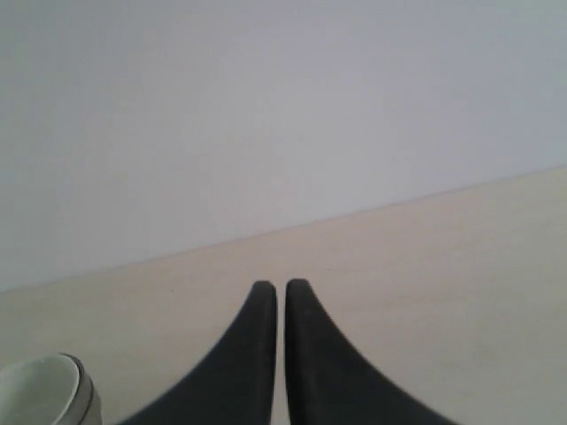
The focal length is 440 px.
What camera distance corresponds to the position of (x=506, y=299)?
42.5cm

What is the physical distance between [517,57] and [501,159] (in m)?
0.143

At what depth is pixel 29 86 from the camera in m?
0.608

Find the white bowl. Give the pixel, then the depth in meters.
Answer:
(44,390), 0.392 meters

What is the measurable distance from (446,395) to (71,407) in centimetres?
29.4

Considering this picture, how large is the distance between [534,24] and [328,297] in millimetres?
429

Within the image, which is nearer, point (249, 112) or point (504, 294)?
point (504, 294)

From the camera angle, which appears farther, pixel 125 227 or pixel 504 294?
pixel 125 227

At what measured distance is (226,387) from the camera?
0.224ft

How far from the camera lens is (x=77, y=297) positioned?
0.690 meters

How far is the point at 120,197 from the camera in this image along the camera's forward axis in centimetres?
67.9

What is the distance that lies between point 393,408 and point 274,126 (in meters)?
0.574

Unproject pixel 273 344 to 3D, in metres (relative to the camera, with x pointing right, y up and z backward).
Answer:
(-0.002, -0.028, -0.083)

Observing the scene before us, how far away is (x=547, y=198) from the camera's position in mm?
578

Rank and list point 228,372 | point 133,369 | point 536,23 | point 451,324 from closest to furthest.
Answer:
point 228,372 → point 451,324 → point 133,369 → point 536,23

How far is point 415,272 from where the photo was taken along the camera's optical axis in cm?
50.8

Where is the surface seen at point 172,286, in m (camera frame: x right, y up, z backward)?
(-0.160, -0.133, -0.636)

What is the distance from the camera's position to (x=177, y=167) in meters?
0.654
